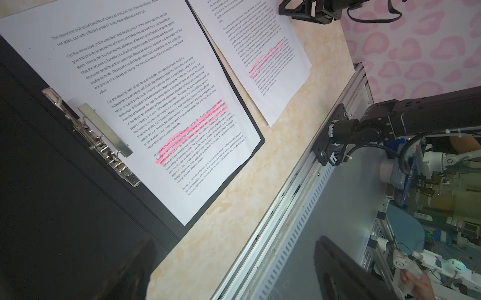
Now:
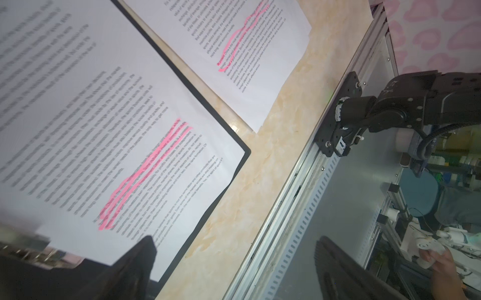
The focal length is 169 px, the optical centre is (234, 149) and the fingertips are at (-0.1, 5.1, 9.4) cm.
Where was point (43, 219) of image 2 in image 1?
[127, 142]
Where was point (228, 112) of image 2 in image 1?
[252, 106]
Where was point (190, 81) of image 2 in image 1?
[231, 78]
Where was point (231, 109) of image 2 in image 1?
[254, 104]
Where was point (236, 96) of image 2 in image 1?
[259, 97]
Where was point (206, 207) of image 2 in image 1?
[228, 175]
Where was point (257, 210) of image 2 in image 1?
[265, 193]
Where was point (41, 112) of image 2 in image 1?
[144, 71]
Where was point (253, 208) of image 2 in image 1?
[262, 190]
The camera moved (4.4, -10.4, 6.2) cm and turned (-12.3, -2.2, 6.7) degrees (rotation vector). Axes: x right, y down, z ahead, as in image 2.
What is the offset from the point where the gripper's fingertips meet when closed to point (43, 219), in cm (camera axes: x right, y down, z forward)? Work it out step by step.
Match in image 1: (127, 142)
Lens distortion: small
With the camera's turn undone = (127, 142) rotated by (12.3, 2.2, -6.7) degrees = (131, 118)
Shift in y = 118 - 219 = -101 px
Pixels from centre = 118 - 149 = -31 px
Depth = (focal length * move down - pixels from centre * move ahead) / shift = (169 * (-10.4) - (-31) * 6.2) / (-101) = (-1757.6 - (-192.2)) / (-101) = -1565.4 / (-101) = 15.5 cm
Right of the camera ~ -17.6 cm
Down from the camera ~ 6.1 cm
Offset = (right, down, depth) - fingertips = (-17.6, 6.1, 15.5) - (-0.1, 5.1, 9.4) = (-17.5, 1.0, 6.1) cm
If I closed now, would that point be between the fingertips? no
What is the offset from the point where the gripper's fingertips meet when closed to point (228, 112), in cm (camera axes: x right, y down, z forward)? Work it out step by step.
Match in image 1: (252, 106)
Lens distortion: small
With the camera's turn undone = (252, 106) rotated by (12.3, 2.2, -6.7) degrees = (253, 62)
Shift in y = 62 - 112 = -50 px
Pixels from centre = 62 - 149 = -87 px
Depth = (focal length * move down - pixels from centre * move ahead) / shift = (169 * (-10.4) - (-87) * 6.2) / (-50) = (-1757.6 - (-539.4)) / (-50) = -1218.2 / (-50) = 24.4 cm
Right of the camera ~ -1.0 cm
Down from the camera ~ -5.1 cm
Offset = (right, down, depth) - fingertips = (-1.0, -5.1, 24.4) - (-0.1, 5.1, 9.4) = (-0.9, -10.2, 15.0) cm
If I closed now, would that point be between the fingertips? no
